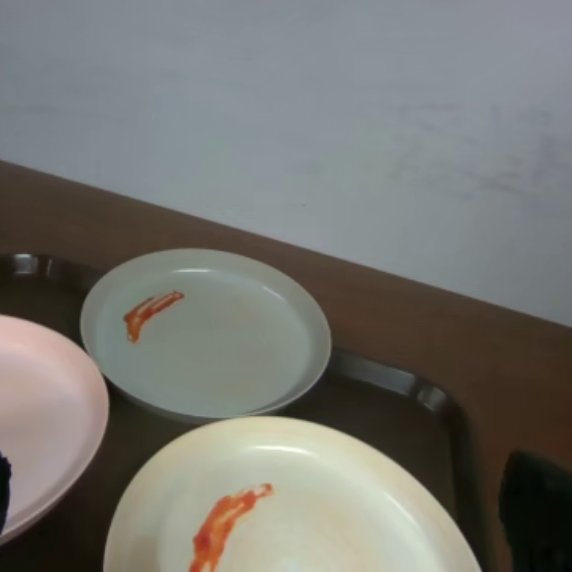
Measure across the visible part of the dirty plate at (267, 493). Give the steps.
Real size: about 17.0 cm
Edge pixels: (124, 494), (429, 494)
Size in the image = 429 - 124 = 305 px
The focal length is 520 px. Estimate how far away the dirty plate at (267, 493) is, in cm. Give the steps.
Distance from the camera = focal length * real size / size in the image = 520 * 17.0 / 305 = 29.0 cm
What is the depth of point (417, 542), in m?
0.28
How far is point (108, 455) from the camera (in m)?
0.30
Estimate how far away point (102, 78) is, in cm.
60.7
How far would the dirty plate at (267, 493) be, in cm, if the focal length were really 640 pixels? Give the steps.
Distance from the camera = focal length * real size / size in the image = 640 * 17.0 / 305 = 35.7 cm
